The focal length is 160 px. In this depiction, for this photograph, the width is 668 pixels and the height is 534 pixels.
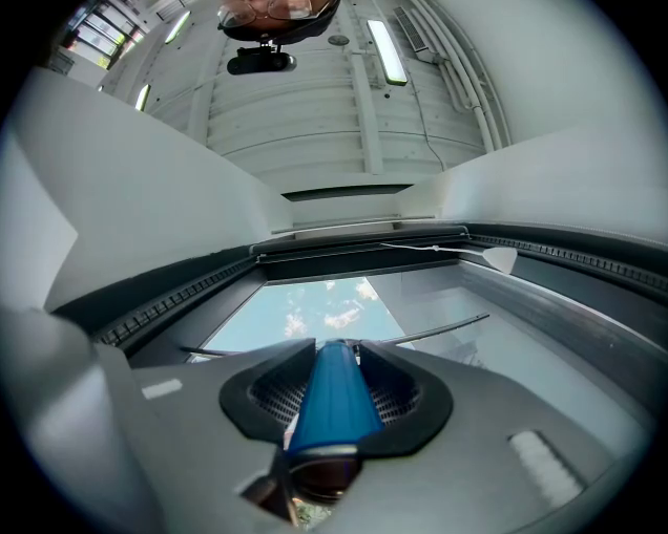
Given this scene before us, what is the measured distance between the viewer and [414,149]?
1264 millimetres

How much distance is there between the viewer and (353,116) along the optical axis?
3.862 ft

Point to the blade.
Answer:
(460,324)

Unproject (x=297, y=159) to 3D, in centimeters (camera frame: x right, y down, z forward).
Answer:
(-34.2, -98.8, 128.3)

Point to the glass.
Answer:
(305, 315)

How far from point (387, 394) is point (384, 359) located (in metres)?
0.022

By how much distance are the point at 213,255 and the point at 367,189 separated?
1.217 metres

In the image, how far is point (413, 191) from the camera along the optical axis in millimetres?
829

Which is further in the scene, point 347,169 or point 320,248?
point 347,169

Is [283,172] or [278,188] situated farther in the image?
[283,172]

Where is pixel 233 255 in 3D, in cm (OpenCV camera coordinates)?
(-25.0, -2.8, 36.0)

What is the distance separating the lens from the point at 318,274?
1.457ft

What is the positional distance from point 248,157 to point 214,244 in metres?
1.502

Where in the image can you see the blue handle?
(333, 403)

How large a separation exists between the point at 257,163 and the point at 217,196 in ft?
4.422

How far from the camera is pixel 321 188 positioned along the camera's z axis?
1157 mm

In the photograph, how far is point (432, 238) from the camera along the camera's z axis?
0.409 metres

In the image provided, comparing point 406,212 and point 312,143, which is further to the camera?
point 312,143

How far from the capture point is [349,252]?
0.400m

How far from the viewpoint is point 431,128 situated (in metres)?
1.197
